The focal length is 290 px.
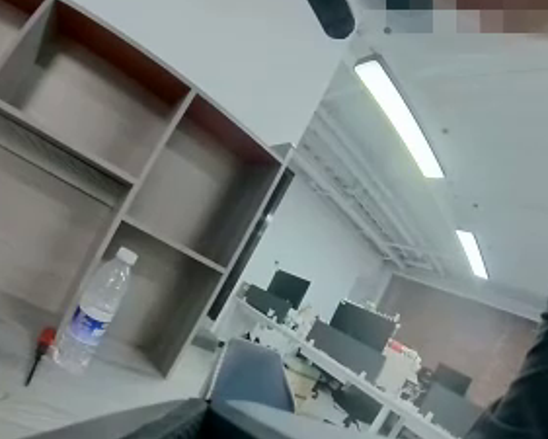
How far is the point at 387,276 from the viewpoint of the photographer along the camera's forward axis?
5.425 meters

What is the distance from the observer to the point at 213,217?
2.262 ft

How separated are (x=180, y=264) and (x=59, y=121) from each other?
40.2 centimetres

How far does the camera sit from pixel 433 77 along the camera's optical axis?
2.047 meters

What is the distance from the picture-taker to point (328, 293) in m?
4.651

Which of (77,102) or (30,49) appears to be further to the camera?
(77,102)

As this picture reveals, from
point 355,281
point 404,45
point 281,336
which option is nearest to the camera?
point 404,45

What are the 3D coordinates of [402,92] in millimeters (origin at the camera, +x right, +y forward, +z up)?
(816, 1811, 793)

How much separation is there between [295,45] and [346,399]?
116.24 inches

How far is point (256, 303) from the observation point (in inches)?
135.95

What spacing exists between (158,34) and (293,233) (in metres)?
3.695

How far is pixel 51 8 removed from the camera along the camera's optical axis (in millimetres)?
356

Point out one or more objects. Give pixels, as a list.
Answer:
- water bottle (94, 311)

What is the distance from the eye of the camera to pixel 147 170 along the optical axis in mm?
468

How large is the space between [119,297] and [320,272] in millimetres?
4268

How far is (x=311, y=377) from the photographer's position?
2755 millimetres

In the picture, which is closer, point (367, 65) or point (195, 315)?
point (195, 315)

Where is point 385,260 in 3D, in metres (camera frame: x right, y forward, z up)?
(2.029, 5.348, -0.704)
